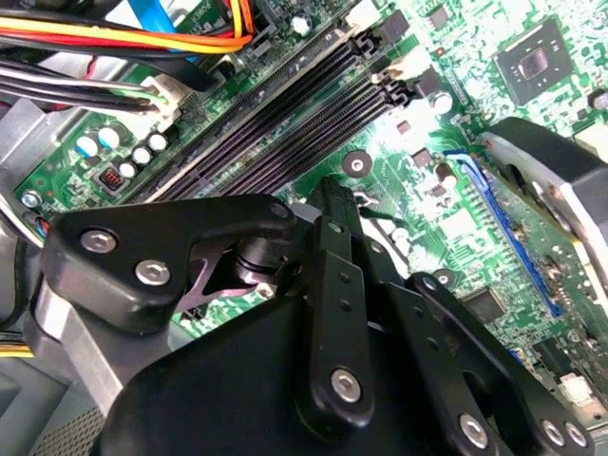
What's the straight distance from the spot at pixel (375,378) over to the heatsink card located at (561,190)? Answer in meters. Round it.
0.06 m
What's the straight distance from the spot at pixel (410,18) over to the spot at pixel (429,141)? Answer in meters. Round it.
0.05 m
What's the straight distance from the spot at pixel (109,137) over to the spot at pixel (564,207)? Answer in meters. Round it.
0.15 m
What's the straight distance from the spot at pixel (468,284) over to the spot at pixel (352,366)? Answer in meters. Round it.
0.14 m
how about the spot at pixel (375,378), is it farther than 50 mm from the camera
Yes
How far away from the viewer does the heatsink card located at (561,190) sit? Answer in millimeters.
87 mm
